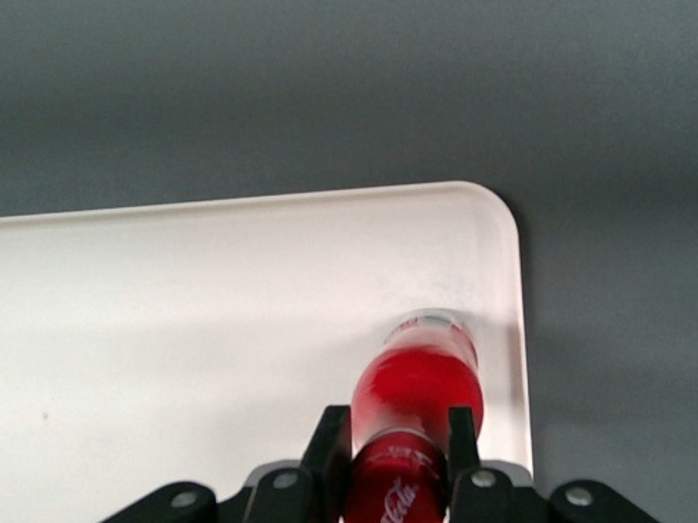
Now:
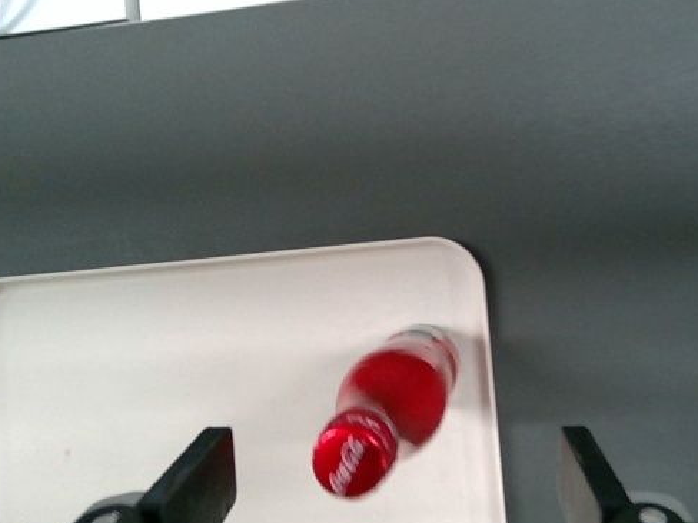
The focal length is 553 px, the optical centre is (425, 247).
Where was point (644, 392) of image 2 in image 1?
[696, 363]
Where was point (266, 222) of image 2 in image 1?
[269, 162]
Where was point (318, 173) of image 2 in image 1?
[328, 107]
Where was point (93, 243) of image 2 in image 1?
[72, 184]
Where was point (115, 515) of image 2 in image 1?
on the gripper
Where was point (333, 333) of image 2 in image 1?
[344, 290]
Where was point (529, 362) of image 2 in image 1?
[566, 326]
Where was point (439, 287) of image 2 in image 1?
[466, 240]
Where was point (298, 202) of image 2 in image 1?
[305, 139]
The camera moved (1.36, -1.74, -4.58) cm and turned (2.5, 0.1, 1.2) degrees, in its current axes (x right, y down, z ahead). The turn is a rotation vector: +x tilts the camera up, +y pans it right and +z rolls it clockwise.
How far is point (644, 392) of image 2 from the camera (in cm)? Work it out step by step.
Same point in image 1: (696, 363)
Lens distortion: small
Without the rotation = (696, 363) rotated by (-2.5, -0.1, -1.2) degrees = (700, 383)
Shift in x = 700 − 644 = 56 px
Pixels from centre = 700 − 425 = 275 px
Depth = (focal length × move right − pixels from centre × move ahead) / shift = (553 × 1.36 − 275 × (-4.58)) / 56 = (752.08 − (-1259.5)) / 56 = 2011.58 / 56 = 35.9 cm
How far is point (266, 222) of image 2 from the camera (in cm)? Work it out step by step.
Same point in image 1: (269, 162)
Lens distortion: small
Without the rotation = (269, 162) rotated by (-2.5, -0.1, -1.2) degrees = (267, 190)
Shift in y = 190 − 222 = -32 px
Pixels from centre = 190 − 247 = -57 px
Depth = (focal length × move down − pixels from centre × move ahead) / shift = (553 × (-1.74) − (-57) × (-4.58)) / (-32) = (-962.22 − 261.06) / (-32) = -1223.28 / (-32) = 38.2 cm
